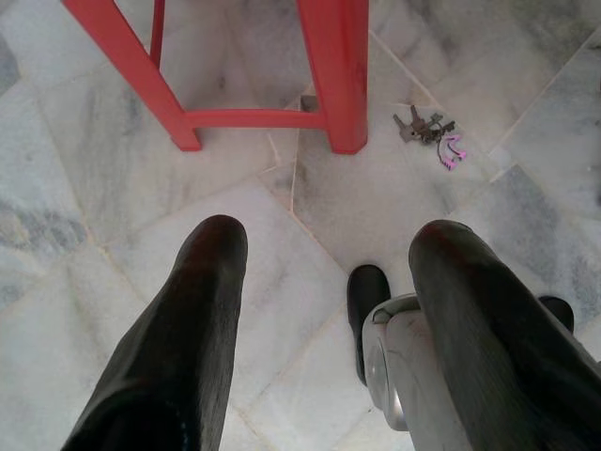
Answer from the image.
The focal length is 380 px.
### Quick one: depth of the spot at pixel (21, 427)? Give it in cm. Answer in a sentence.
Seen from the camera, the spot at pixel (21, 427) lies at a depth of 65.8 cm.

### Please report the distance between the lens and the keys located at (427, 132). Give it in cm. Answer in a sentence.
Measured from the camera, the keys located at (427, 132) is 64.1 cm away.

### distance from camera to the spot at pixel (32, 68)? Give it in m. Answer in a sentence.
The spot at pixel (32, 68) lies at roughly 0.709 m from the camera.

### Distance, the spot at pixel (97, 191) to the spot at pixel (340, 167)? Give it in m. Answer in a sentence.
The segment joining the spot at pixel (97, 191) and the spot at pixel (340, 167) has a length of 0.432 m.

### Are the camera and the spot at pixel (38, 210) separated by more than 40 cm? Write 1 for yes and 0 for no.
1

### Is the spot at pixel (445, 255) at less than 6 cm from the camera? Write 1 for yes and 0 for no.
0

